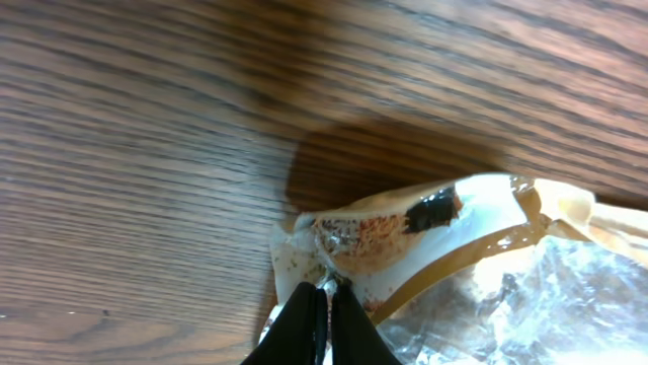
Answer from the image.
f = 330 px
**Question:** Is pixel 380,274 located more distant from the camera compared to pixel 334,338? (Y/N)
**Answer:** Y

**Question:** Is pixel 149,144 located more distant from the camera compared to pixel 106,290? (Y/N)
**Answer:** N

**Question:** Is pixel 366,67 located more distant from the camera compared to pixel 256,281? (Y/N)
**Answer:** N

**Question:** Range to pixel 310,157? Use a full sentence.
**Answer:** Pixel 310,157 sits 3.5 inches from the camera.

